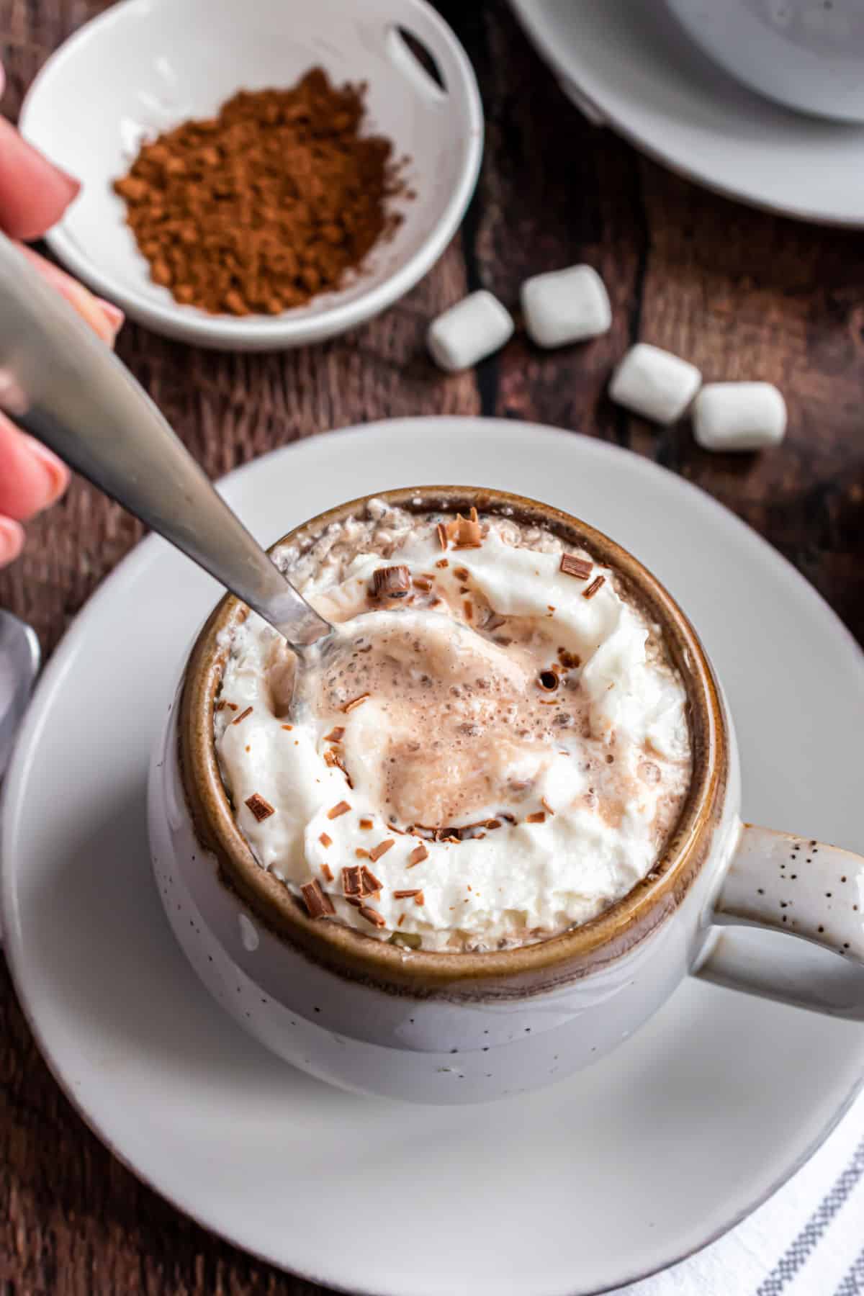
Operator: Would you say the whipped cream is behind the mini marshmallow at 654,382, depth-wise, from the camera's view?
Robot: No.
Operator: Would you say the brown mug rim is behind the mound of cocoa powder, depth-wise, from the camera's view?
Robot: No.
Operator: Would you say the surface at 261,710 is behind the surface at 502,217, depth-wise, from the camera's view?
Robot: No.
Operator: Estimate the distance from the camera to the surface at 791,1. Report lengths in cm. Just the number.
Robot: 38.0
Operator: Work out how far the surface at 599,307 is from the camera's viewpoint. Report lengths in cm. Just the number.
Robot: 41.1
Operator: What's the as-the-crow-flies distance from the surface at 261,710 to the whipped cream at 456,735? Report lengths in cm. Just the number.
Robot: 2.9
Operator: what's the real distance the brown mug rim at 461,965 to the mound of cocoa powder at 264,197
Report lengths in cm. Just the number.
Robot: 19.3
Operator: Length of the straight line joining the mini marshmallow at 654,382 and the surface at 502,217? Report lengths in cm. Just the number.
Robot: 5.2
